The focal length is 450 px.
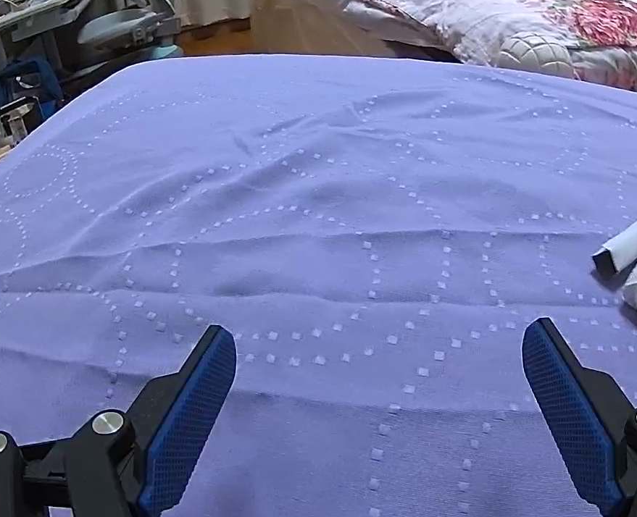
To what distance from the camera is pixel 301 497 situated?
0.439ft

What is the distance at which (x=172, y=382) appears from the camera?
92 mm

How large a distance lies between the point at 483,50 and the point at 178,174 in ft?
1.252

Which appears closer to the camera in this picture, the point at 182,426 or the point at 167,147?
the point at 182,426

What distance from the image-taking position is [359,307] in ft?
0.614

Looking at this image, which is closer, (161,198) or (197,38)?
(161,198)

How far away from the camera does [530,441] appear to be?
0.446 ft

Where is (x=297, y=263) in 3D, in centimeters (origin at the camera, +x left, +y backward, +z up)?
(1.0, -20.8, -0.2)

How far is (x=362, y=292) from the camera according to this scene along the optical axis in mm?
193

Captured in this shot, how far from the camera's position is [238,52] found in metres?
2.188

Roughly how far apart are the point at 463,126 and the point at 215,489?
266 millimetres

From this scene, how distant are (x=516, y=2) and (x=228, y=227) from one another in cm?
52.6

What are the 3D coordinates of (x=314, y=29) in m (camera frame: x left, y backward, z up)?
(0.023, -1.082, 0.610)

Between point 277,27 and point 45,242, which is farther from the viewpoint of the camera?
point 277,27

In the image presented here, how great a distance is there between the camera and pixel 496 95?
0.317 meters

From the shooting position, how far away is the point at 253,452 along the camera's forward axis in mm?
146

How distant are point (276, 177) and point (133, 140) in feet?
0.438

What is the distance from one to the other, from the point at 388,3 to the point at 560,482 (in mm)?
701

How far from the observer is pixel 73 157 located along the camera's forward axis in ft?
0.998

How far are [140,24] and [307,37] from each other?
96.7 cm

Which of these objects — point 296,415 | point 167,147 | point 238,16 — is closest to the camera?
point 296,415

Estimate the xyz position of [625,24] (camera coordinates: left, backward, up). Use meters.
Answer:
(-0.468, -0.496, 0.359)

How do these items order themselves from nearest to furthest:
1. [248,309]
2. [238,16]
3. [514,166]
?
1. [248,309]
2. [514,166]
3. [238,16]
